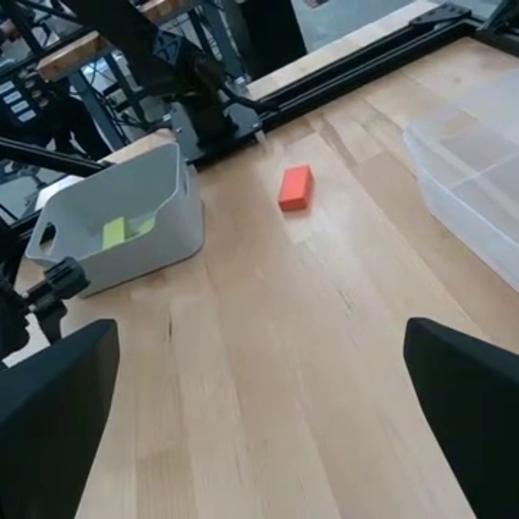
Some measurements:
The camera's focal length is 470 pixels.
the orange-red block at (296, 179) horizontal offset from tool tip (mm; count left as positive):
-68
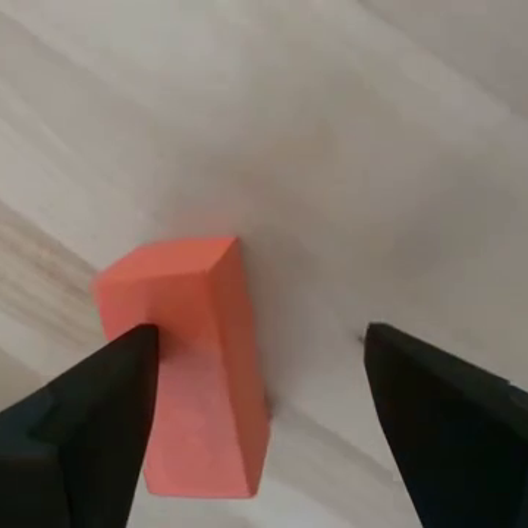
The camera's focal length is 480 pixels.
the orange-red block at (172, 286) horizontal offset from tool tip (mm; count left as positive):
22
